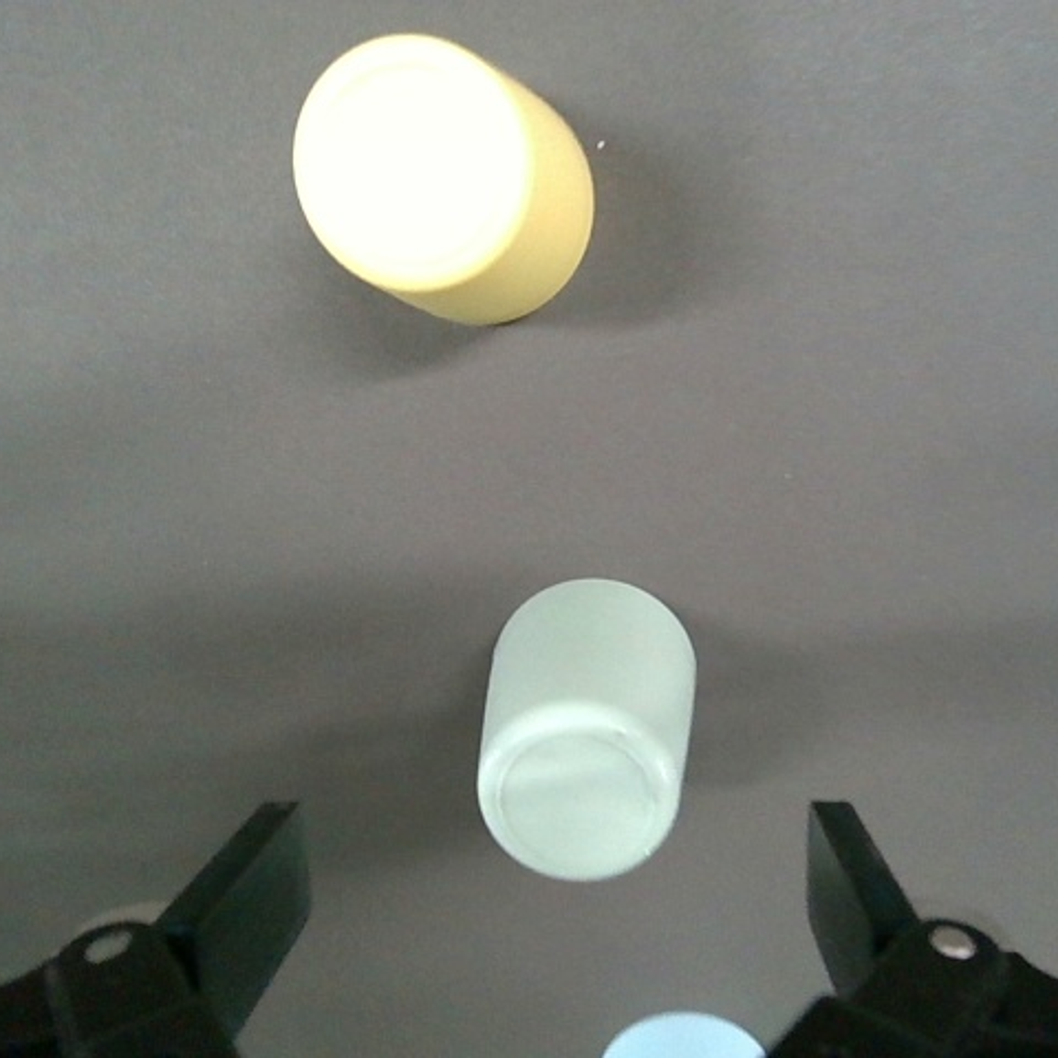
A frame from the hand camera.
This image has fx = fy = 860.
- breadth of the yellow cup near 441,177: 6 centimetres
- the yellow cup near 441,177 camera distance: 19 centimetres
